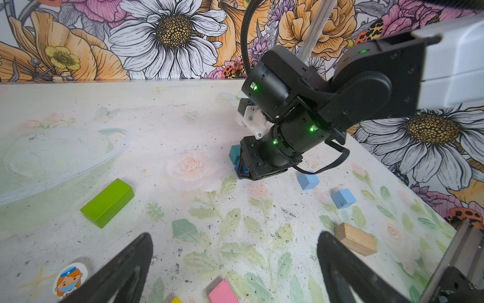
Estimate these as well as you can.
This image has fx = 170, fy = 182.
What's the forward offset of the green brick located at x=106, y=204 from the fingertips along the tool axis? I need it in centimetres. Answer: 12.9 cm.
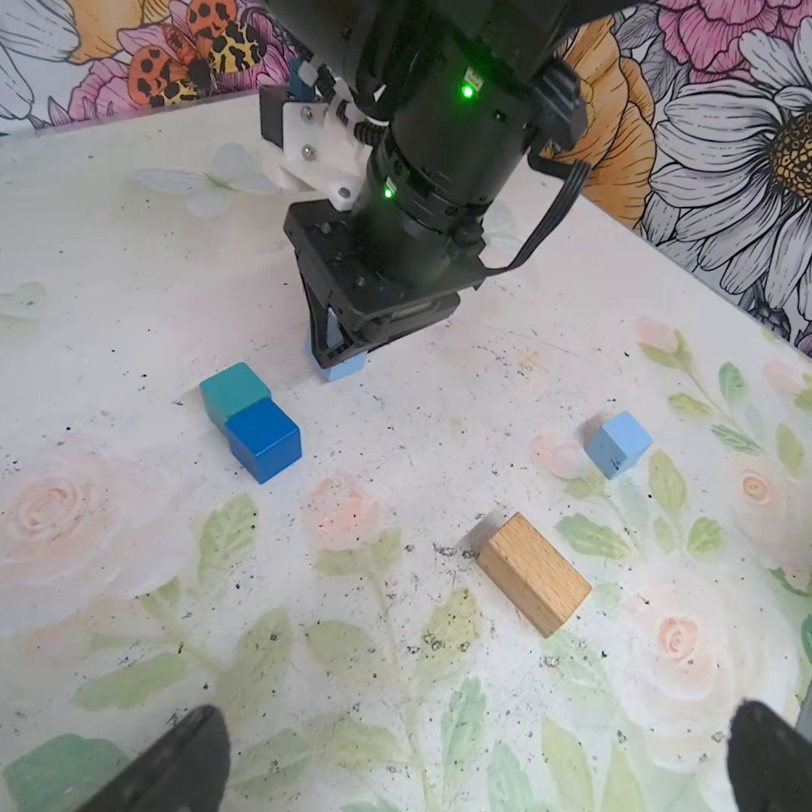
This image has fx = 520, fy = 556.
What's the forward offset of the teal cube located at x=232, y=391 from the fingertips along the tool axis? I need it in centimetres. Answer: 23.1 cm.
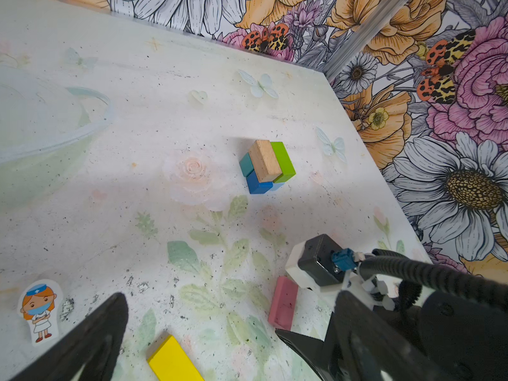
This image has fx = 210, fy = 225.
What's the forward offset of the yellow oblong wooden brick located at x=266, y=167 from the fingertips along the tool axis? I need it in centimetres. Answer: 24.6 cm.
